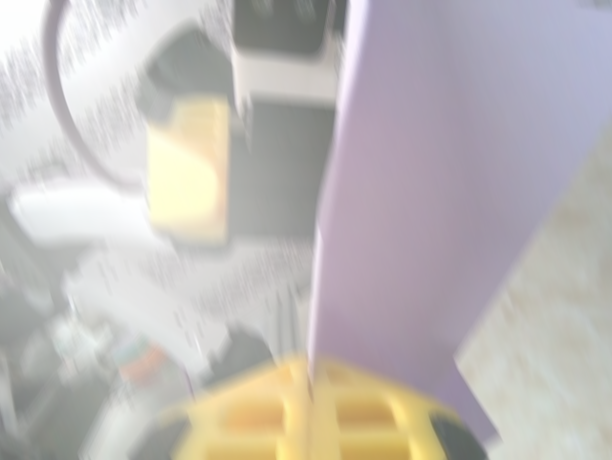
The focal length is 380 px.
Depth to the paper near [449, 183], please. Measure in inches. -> 3.2
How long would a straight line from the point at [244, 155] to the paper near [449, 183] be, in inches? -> 4.5
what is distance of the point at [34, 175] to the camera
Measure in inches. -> 15.4
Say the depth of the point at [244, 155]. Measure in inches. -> 6.9
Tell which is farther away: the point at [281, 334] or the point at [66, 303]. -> point at [281, 334]
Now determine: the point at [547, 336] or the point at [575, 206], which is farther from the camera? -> point at [575, 206]
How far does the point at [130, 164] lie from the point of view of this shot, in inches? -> 27.2
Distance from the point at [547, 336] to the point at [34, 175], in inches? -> 22.2
